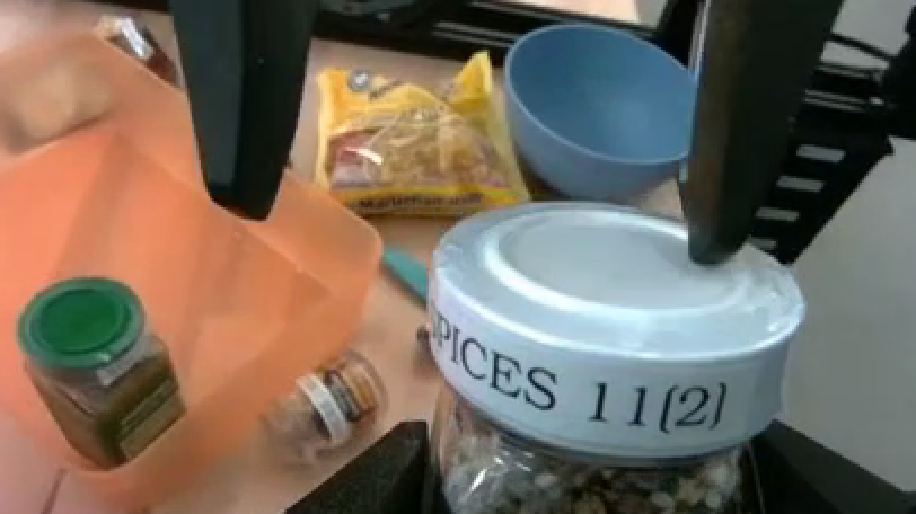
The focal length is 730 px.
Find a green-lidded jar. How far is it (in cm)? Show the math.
Position in the image: (100, 368)
Edge pixels: (43, 398), (157, 338)
Span in pixels = √((157 - 43)² + (398 - 338)²) = 129 px
Actual span ≈ 4.9 cm
Distance = focal length · actual span / span in pixels = 730 · 4.9 / 129 = 27.7 cm
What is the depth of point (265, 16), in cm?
8.7
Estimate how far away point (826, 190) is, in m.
0.721
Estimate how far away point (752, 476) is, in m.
0.089
